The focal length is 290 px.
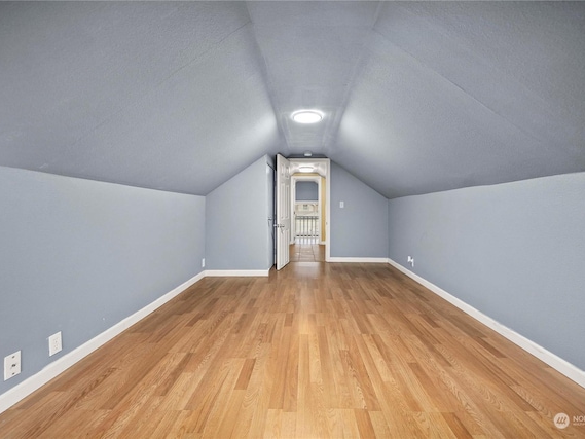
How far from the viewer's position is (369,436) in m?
1.42

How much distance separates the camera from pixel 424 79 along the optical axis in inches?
75.6

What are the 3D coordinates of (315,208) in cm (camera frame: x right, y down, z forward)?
(93, -45, 1165)

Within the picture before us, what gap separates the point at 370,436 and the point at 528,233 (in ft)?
6.34

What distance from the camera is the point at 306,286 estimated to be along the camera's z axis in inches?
168

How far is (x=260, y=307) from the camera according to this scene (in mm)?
3341

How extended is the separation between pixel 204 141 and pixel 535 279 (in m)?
3.13

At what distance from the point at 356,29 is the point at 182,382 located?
251 centimetres

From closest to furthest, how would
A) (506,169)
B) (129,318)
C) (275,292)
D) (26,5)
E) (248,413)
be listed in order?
(26,5) < (248,413) < (506,169) < (129,318) < (275,292)

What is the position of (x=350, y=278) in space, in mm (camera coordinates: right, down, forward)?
(957, 969, 4757)

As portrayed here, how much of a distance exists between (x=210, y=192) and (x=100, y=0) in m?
3.75

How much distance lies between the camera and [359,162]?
4.84 meters

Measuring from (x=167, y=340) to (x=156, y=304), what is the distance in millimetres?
949

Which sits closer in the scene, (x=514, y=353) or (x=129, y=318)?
(x=514, y=353)

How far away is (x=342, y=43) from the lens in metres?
1.97

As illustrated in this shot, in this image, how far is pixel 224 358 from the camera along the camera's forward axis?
2.20 metres

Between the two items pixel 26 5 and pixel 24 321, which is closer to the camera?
pixel 26 5

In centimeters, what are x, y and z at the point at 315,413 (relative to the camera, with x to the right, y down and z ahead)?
(13, 107, 159)

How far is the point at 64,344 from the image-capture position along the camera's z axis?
208 cm

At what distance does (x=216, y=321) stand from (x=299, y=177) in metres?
6.84

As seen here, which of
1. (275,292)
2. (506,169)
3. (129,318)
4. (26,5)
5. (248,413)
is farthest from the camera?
(275,292)

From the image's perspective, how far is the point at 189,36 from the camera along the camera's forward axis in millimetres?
1644
